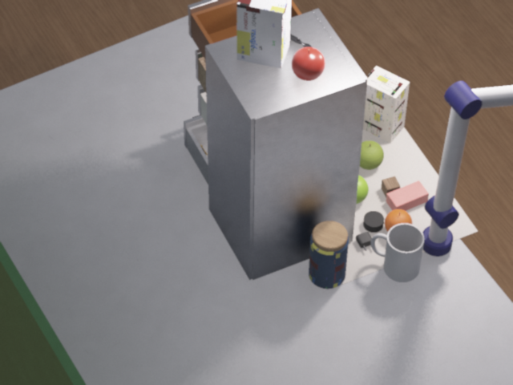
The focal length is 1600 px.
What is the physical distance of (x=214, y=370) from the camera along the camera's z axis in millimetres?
3447

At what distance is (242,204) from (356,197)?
27.2 cm

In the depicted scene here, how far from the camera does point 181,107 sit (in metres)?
3.92

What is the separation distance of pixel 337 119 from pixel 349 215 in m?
0.35

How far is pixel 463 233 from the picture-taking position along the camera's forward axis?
145.10 inches

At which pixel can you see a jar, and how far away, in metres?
(328, 254), 3.477 metres

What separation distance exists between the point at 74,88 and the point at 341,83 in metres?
0.95

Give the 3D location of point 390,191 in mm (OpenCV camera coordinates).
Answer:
(312, -3, 3729)

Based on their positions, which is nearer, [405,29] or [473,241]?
[473,241]

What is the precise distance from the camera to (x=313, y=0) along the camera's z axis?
530.1 cm

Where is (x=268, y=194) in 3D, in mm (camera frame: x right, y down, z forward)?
(24, 4, 3379)

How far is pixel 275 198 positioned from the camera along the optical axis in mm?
3402

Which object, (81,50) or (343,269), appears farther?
(81,50)

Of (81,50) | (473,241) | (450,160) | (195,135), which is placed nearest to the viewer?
(450,160)

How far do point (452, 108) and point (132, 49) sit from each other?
3.444 feet

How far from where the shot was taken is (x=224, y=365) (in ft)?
11.34

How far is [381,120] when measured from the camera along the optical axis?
3.81 metres

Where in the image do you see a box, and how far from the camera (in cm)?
[263,31], 318.9 cm

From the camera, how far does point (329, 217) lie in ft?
11.64
